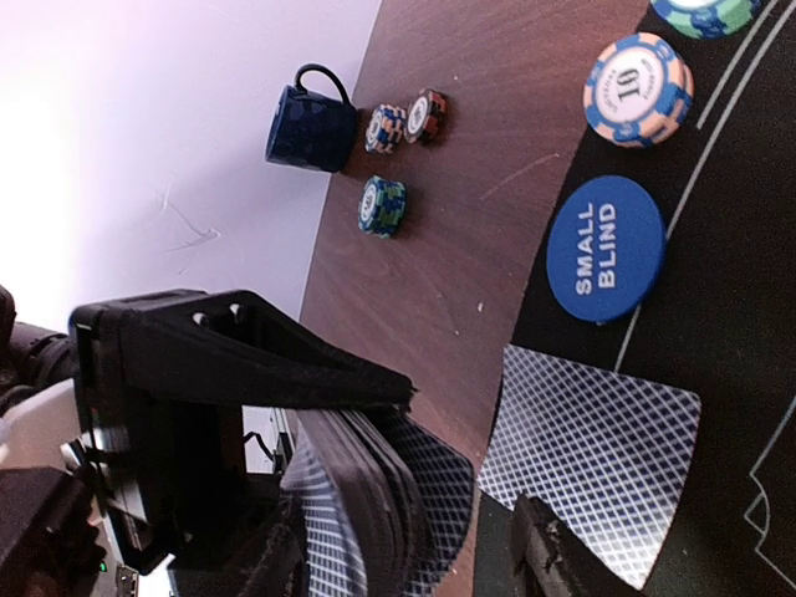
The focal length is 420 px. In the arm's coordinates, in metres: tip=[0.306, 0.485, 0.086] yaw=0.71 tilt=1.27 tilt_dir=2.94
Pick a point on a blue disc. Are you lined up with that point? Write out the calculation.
Blue disc: at (606, 245)
Where the gripper would land, going straight down: (411, 521)
Error right in the image: about 0.029 m
Error up in the image: about 0.077 m
Image right, in the arm's axes = (cos(yaw), sin(yaw)) = (cos(0.71), sin(0.71)) = (0.758, 0.652)
Image up, in the arm's axes = (-sin(yaw), cos(yaw)) = (-0.652, 0.758)
Move = error right * image right + error up * image up = 0.029 * (0.758, 0.652) + 0.077 * (-0.652, 0.758) = (-0.028, 0.077) m
Goal = tip + move = (0.306, 0.485) + (-0.028, 0.077) = (0.278, 0.562) m
Distance to move = sqrt((-0.028)^2 + 0.077^2) = 0.082 m
Lined up (within 0.02 m)? 0.082 >= 0.02, so no
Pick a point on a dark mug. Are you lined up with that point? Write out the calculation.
Dark mug: at (314, 129)
Where the gripper would land, going straight down: (411, 521)
Error right in the image: about -0.212 m
Error up in the image: about 0.341 m
Image right, in the arm's axes = (cos(yaw), sin(yaw)) = (cos(0.71), sin(0.71)) = (0.758, 0.652)
Image up, in the arm's axes = (-sin(yaw), cos(yaw)) = (-0.652, 0.758)
Move = error right * image right + error up * image up = -0.212 * (0.758, 0.652) + 0.341 * (-0.652, 0.758) = (-0.383, 0.120) m
Goal = tip + move = (0.306, 0.485) + (-0.383, 0.120) = (-0.077, 0.605) m
Distance to move = sqrt((-0.383)^2 + 0.120^2) = 0.401 m
Lined up (within 0.02 m)? 0.401 >= 0.02, so no
